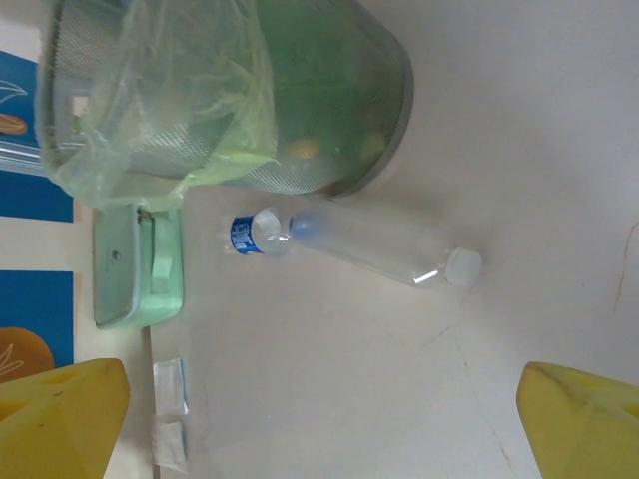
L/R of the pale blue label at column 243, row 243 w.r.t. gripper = left
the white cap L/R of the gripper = right
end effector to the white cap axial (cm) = 20.6
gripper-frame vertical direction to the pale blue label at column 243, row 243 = down
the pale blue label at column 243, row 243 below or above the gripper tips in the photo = above
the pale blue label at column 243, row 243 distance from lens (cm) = 51.2
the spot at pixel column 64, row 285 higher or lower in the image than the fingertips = higher
